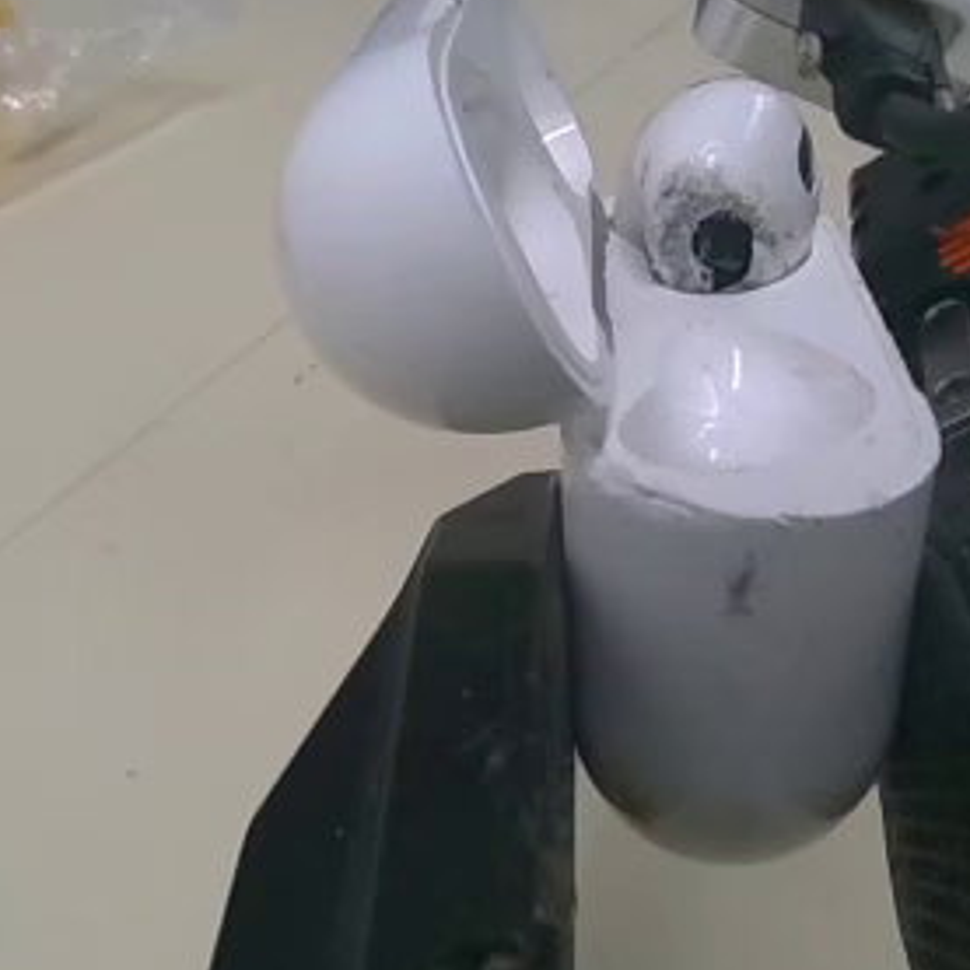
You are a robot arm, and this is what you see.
the earbud_width (inches): 0.4
distance camera to the lid (inches): 2.8
dist the lid @ [442, 236] to the earbud @ [723, 183] (inches): 0.7
